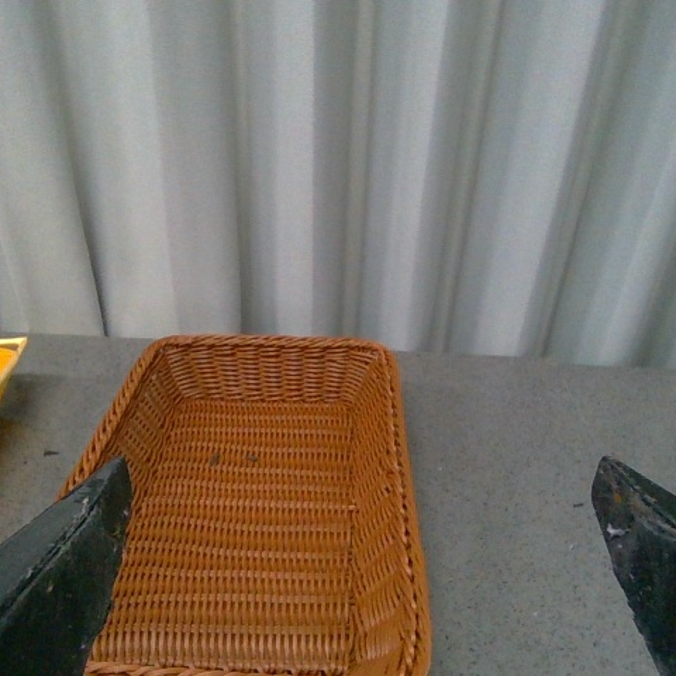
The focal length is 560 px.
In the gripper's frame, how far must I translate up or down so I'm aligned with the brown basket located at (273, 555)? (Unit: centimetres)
26.5 cm down.

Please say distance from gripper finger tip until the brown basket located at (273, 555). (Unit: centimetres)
Approximately 33.3 cm.

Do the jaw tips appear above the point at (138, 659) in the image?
Yes.

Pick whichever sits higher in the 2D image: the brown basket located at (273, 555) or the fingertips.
The fingertips.

